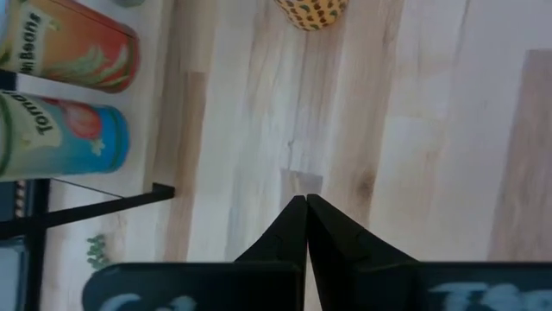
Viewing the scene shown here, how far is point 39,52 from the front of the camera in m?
0.185

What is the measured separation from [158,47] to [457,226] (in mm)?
293

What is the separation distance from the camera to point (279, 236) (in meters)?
0.070

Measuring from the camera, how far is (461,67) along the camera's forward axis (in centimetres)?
21.2

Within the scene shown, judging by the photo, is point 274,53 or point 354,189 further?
point 274,53

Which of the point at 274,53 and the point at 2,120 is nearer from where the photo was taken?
the point at 2,120

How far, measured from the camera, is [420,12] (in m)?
0.221

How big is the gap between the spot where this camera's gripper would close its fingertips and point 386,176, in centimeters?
14.5

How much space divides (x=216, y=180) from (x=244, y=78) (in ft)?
0.344

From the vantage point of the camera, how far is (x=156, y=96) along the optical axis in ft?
0.842

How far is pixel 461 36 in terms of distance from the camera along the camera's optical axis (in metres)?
0.212

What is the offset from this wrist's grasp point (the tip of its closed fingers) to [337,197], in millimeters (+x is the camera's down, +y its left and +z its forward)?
(15, -41, 135)

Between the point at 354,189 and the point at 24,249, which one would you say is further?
the point at 24,249

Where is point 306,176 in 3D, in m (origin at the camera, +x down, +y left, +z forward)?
(0.016, -0.025, 0.253)

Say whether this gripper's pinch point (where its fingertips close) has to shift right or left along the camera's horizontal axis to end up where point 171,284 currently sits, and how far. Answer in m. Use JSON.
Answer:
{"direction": "left", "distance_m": 0.024}

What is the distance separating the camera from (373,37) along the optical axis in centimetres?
23.3

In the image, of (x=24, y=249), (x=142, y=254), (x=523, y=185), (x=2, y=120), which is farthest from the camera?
(x=24, y=249)

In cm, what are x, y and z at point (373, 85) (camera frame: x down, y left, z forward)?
(-6.1, -7.9, 23.3)

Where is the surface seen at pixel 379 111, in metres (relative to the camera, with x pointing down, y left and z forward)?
(-0.039, -0.084, 0.232)

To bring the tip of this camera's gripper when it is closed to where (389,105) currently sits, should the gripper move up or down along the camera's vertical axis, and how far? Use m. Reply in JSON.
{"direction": "up", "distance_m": 0.062}

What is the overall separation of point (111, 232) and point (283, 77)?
272 mm

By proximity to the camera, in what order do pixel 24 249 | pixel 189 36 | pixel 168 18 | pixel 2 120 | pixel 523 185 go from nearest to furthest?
pixel 2 120 < pixel 523 185 < pixel 168 18 < pixel 189 36 < pixel 24 249

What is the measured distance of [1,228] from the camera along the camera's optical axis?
6.34 inches

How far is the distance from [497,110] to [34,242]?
0.524 m

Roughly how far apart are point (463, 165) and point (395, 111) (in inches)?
2.57

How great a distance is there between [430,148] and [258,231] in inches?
6.60

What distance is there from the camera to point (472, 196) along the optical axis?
21.1 centimetres
